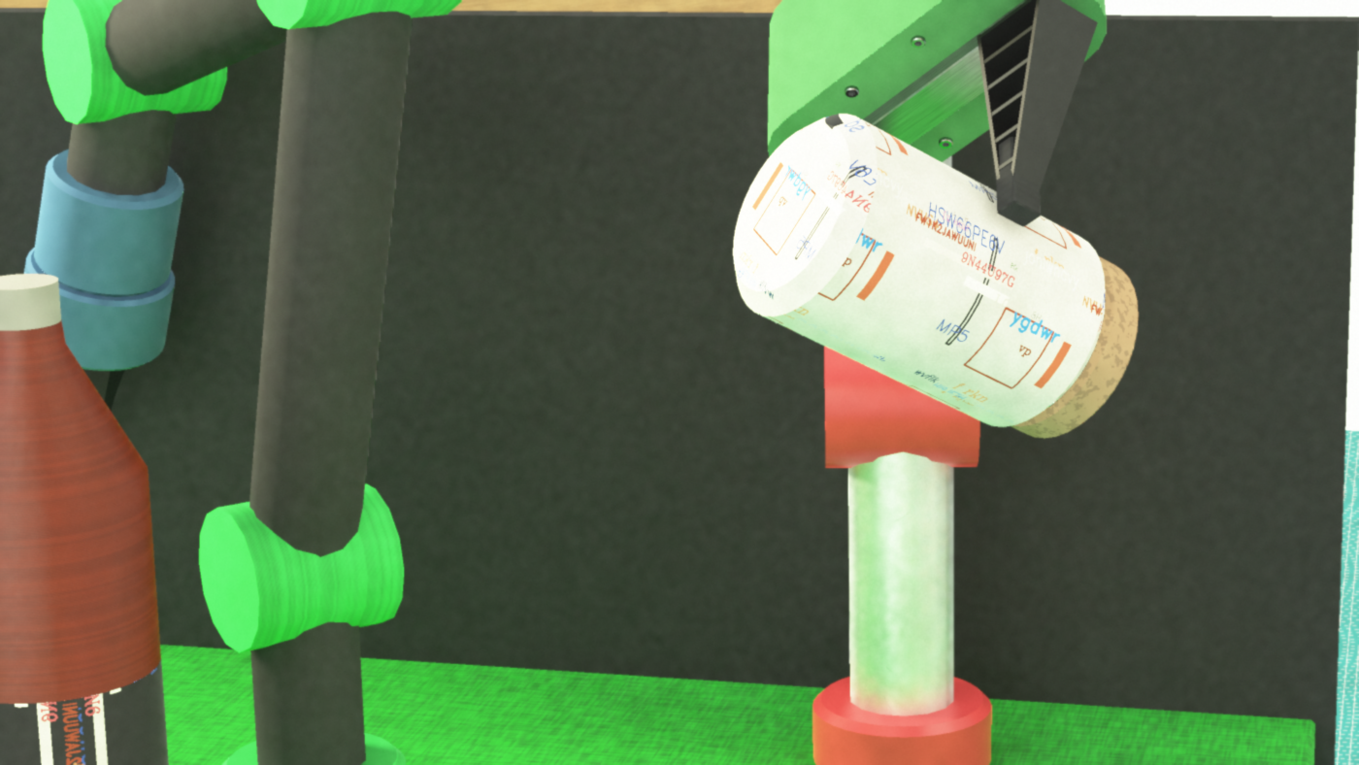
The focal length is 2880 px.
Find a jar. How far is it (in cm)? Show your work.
Pixel: (932, 280)
Edges: (750, 187), (1123, 373)
Size in pixels = √((1123 − 750)² + (373 − 187)²) = 417 px
Physical size ≈ 13.7 cm
Depth = focal length × physical size ÷ size in pixels = 2880 × 13.7 ÷ 417 = 94.6 cm
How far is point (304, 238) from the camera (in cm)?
124.0
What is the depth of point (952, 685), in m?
1.424
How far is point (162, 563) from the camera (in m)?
1.634
